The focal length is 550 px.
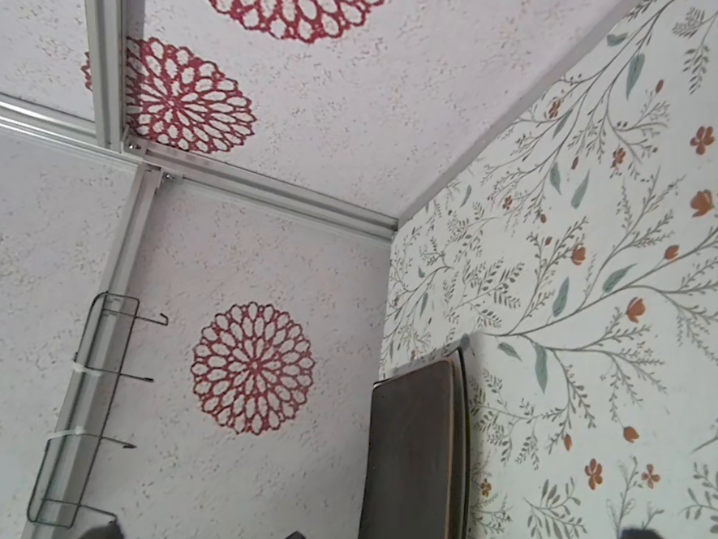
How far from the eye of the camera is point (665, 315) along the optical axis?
33.3 centimetres

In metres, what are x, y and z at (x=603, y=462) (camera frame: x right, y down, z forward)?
(0.160, 0.117, 0.355)

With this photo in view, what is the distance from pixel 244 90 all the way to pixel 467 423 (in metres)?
0.432

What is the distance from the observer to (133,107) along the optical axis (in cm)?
70.3

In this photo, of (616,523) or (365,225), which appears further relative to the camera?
(365,225)

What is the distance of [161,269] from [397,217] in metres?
0.360

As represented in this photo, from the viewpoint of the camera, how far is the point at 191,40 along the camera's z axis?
0.587 m

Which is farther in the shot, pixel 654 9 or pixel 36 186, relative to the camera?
pixel 36 186

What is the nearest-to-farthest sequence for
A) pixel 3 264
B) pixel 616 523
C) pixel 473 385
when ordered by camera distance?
pixel 616 523 < pixel 473 385 < pixel 3 264

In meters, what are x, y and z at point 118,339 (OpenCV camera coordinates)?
(-0.297, 0.080, 0.687)

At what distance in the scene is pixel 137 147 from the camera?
757 mm

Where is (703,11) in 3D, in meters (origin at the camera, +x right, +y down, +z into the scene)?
(0.233, -0.163, 0.355)

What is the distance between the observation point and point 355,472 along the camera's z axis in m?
0.770

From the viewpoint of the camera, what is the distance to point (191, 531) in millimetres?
678

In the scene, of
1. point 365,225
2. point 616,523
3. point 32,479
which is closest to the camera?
point 616,523

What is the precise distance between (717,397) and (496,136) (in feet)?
1.205

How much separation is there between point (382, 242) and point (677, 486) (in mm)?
629

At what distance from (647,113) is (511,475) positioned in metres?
0.280

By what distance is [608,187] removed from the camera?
405 mm

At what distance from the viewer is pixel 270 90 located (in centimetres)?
64.1

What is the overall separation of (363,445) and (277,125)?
0.432 m

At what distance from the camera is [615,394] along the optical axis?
1.173ft

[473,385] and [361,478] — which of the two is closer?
[473,385]
